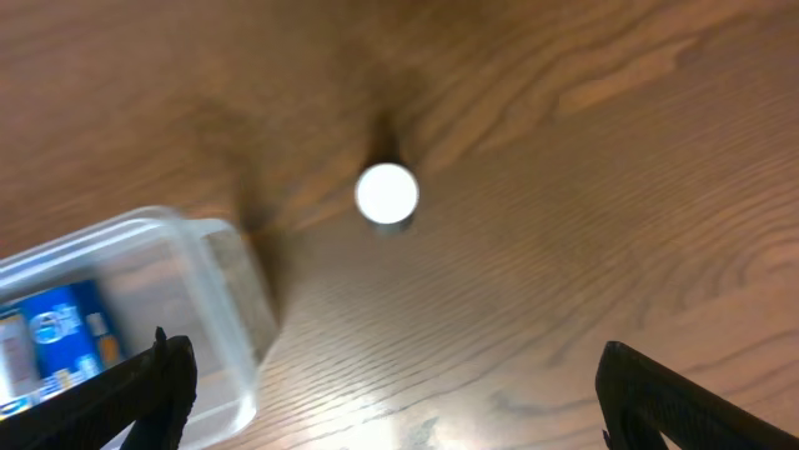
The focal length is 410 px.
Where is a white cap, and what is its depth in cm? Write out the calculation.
Position in the image: (387, 188)
Opposite edges: (356, 193), (418, 193)
Span in pixels = 418 - 356 = 62 px
Actual span ~ 3.1 cm
Distance from the camera = focal length * actual span / span in pixels = 410 * 3.1 / 62 = 20.5 cm
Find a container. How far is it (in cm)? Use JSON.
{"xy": [142, 254], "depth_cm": 30.8}
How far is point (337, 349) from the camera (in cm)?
31.7
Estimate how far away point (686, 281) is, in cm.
31.9
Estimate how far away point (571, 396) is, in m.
0.32
